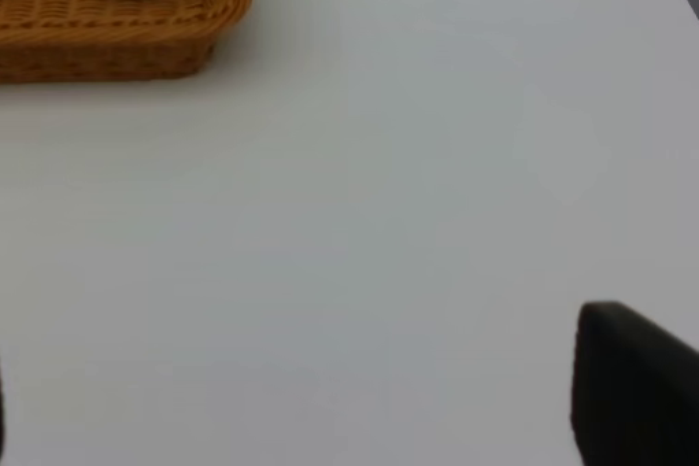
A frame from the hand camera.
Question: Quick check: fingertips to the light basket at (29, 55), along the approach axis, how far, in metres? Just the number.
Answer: 0.398

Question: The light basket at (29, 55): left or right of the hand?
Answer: left

